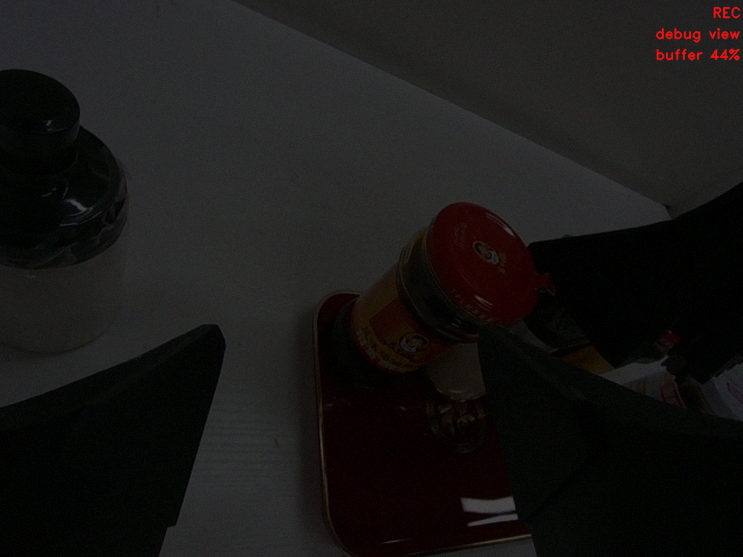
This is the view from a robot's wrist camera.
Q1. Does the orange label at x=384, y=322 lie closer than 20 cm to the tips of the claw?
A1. Yes

